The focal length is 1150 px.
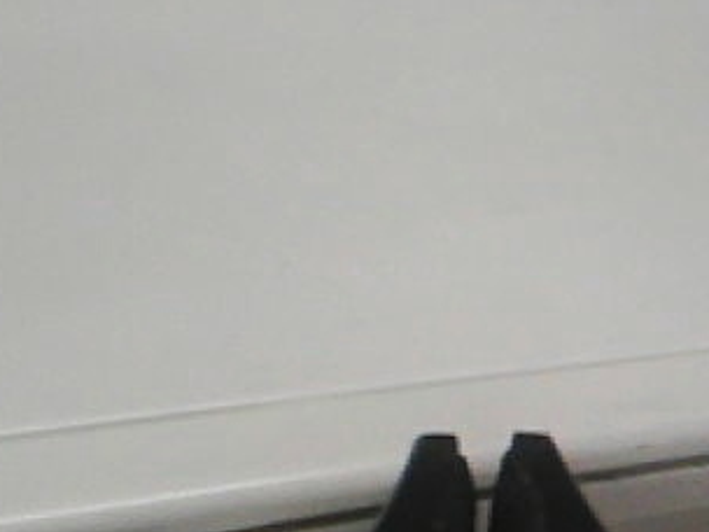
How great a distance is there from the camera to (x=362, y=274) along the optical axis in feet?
0.54

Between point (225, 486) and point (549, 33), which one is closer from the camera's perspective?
point (225, 486)

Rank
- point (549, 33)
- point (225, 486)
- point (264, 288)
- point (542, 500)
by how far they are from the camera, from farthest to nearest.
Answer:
point (549, 33) > point (264, 288) > point (225, 486) > point (542, 500)

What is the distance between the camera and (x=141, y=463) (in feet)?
0.41

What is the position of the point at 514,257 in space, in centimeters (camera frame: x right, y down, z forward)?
(2.4, -0.1, 17.1)

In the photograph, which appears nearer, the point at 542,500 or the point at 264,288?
the point at 542,500

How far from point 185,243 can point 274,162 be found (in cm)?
2.7

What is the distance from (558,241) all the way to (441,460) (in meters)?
0.08

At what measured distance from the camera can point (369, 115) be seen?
202mm

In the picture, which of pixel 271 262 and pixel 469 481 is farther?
pixel 271 262

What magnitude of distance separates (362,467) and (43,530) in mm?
32

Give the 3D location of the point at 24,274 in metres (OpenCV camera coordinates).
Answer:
(-0.043, 0.001, 0.158)

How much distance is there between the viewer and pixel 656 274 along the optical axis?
169mm

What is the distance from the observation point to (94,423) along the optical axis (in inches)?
5.16

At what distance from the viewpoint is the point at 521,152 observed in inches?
7.82

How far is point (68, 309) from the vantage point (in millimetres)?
151

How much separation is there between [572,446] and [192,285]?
0.06 metres

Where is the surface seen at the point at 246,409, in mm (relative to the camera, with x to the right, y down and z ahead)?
(-12, 16, 134)

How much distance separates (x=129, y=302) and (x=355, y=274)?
31 mm

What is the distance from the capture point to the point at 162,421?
132 millimetres

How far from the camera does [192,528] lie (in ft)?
0.41

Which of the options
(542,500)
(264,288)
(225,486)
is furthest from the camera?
(264,288)
